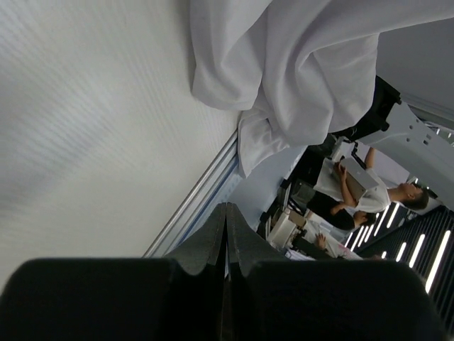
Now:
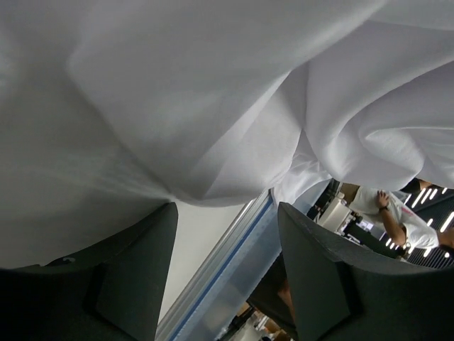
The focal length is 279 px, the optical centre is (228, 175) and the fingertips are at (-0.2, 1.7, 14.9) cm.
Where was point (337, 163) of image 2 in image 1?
[283, 111]
